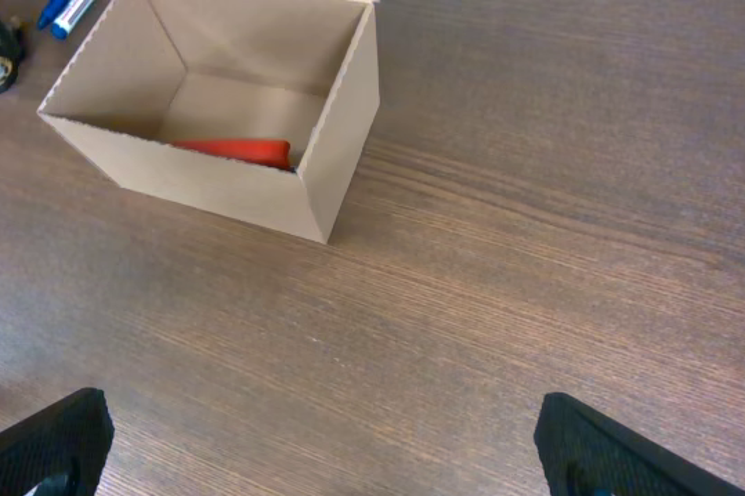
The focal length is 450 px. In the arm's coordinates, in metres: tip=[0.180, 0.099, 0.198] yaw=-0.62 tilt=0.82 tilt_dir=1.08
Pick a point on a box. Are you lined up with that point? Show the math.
Box: pixel (192, 69)
Going straight down, the gripper lands at: (370, 422)
Error right in the picture ≈ -0.156 m
Error up in the picture ≈ 0.306 m
Picture right, in the arm's axes = (cos(yaw), sin(yaw)) = (cos(-0.62), sin(-0.62)) = (0.814, -0.581)
Picture up, in the arm's axes = (-sin(yaw), cos(yaw)) = (0.581, 0.814)
Move = error right × picture right + error up × picture up = -0.156 × (0.814, -0.581) + 0.306 × (0.581, 0.814) = (0.051, 0.340) m
New position = tip + move = (0.180, 0.099) + (0.051, 0.340) = (0.231, 0.439) m
Distance to move = √(0.051² + 0.340²) = 0.344 m
Lined up (within 0.02 m)? 0.344 ≥ 0.02, so no
